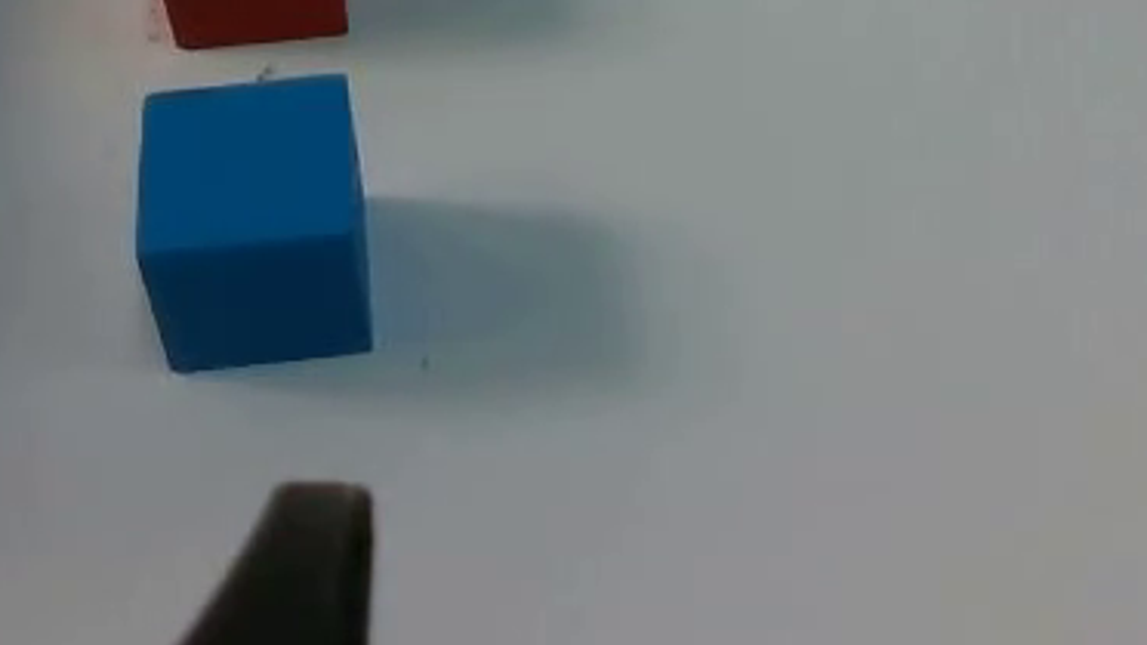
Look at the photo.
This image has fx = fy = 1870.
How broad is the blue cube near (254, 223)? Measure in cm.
roughly 5 centimetres

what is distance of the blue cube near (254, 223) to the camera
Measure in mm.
roughly 413 millimetres

